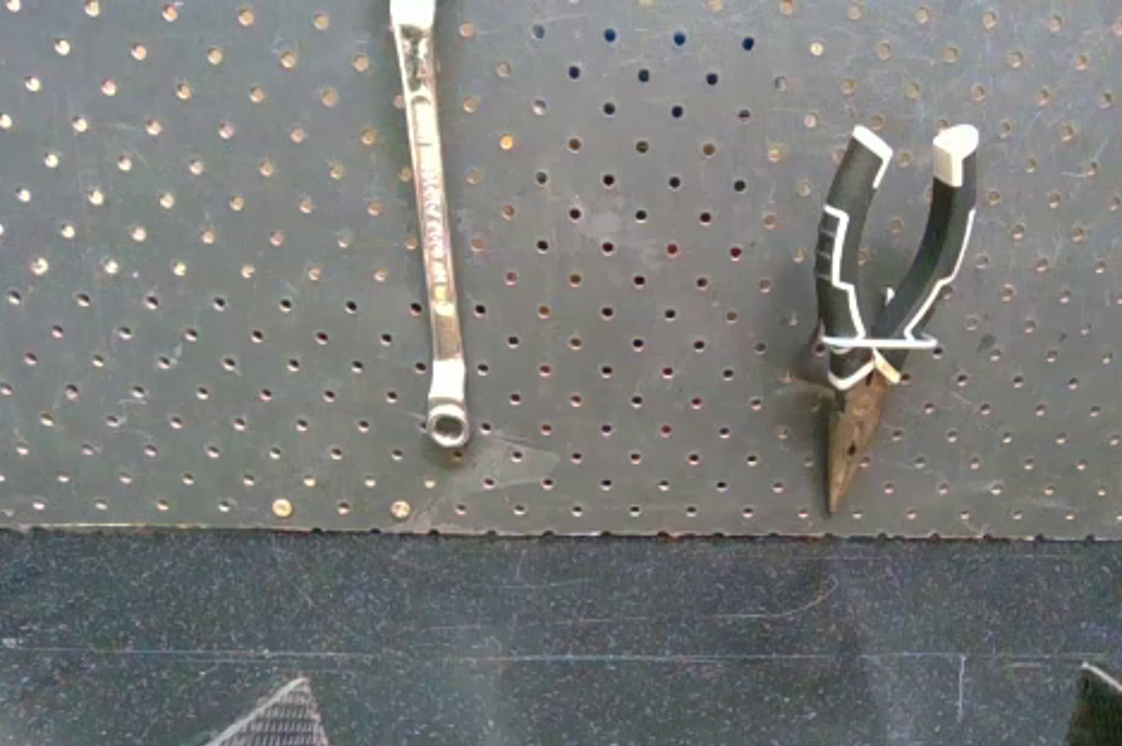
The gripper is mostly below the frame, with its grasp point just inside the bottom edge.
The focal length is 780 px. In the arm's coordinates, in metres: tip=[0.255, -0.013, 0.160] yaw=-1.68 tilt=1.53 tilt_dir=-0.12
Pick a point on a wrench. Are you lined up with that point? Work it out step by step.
Wrench: pixel (434, 218)
Going straight down, the gripper lands: below the image
Offset right in the image ≈ -0.107 m
Offset up in the image ≈ 0.225 m
Image right, in the arm's axes = (cos(yaw), sin(yaw)) = (cos(-1.68), sin(-1.68)) = (-0.109, -0.994)
Image up, in the arm's axes = (-sin(yaw), cos(yaw)) = (0.994, -0.109)
Move = offset right * image right + offset up * image up = -0.107 * (-0.109, -0.994) + 0.225 * (0.994, -0.109) = (0.235, 0.082) m
Goal = tip + move = (0.255, -0.013) + (0.235, 0.082) = (0.490, 0.069) m
Distance to move = sqrt(0.235^2 + 0.082^2) = 0.249 m
Lined up (within 0.02 m)? 0.249 >= 0.02, so no
